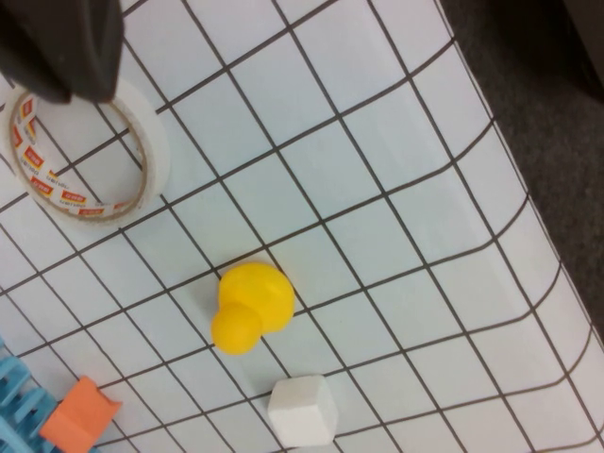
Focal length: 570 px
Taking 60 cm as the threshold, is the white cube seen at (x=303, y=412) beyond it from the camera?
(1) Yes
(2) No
(2) No
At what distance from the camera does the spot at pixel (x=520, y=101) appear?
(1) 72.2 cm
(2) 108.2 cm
(2) 108.2 cm
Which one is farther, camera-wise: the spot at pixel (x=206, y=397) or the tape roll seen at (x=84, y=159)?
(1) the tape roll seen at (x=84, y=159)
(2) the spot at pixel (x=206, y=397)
(2) the spot at pixel (x=206, y=397)
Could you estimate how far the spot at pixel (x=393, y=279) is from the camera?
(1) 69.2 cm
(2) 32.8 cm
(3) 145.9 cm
(2) 32.8 cm
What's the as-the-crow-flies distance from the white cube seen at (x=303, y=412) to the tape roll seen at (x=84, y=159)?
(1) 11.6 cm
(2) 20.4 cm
(2) 20.4 cm
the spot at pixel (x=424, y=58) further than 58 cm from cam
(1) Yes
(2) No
(2) No
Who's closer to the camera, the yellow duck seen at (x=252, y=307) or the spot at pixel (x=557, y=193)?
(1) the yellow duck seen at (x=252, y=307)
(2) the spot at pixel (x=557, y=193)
(1) the yellow duck seen at (x=252, y=307)
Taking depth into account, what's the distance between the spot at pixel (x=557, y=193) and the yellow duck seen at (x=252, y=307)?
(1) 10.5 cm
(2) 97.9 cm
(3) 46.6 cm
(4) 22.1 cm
(2) 97.9 cm
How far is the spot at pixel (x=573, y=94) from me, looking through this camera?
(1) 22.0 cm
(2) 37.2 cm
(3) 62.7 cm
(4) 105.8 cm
(4) 105.8 cm
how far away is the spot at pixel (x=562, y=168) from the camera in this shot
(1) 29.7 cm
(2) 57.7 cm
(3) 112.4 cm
(3) 112.4 cm
